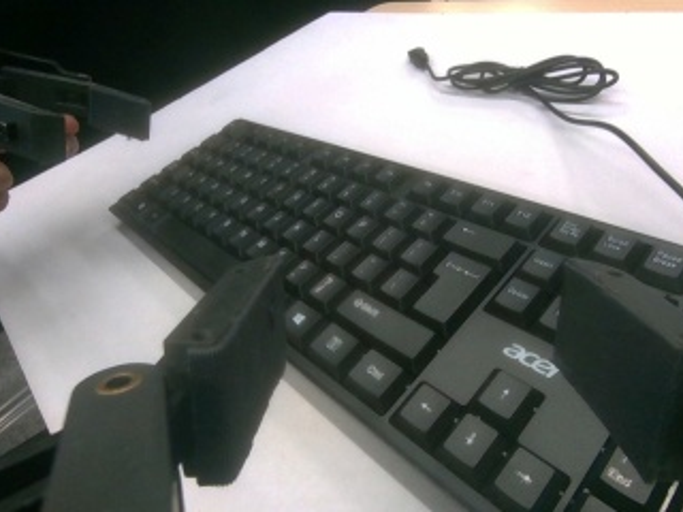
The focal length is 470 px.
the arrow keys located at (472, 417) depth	5.9 inches
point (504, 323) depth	6.7 inches
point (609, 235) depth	7.1 inches
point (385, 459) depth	6.6 inches
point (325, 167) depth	11.6 inches
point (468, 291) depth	7.3 inches
